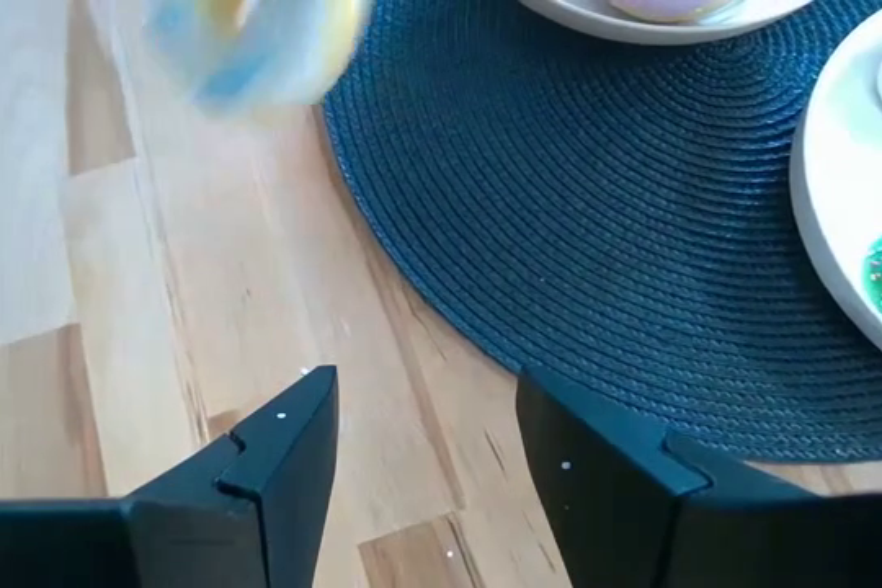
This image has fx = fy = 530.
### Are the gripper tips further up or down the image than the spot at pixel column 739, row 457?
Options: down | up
up

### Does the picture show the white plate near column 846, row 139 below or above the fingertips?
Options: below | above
above

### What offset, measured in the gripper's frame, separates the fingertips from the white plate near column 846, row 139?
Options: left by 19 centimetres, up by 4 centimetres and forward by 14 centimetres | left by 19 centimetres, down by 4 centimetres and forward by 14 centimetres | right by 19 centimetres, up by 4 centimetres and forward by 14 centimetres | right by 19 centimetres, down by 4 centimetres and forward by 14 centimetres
right by 19 centimetres, up by 4 centimetres and forward by 14 centimetres

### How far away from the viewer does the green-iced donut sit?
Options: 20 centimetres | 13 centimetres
20 centimetres

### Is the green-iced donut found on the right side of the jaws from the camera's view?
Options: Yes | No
Yes

